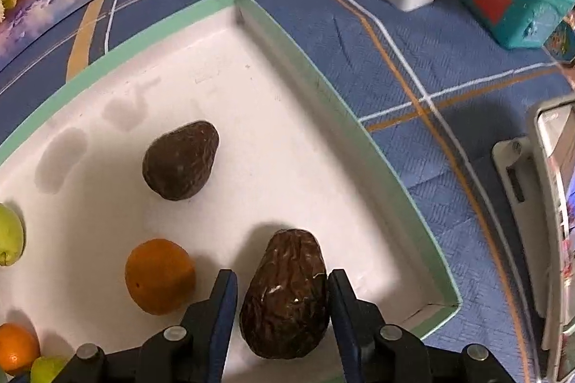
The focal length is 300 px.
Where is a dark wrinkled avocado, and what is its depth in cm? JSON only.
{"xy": [285, 311], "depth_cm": 9.8}
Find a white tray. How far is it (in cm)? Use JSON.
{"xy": [298, 160], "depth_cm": 15.0}
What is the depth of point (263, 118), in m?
0.160
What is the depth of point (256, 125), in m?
0.159
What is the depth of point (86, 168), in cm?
16.6
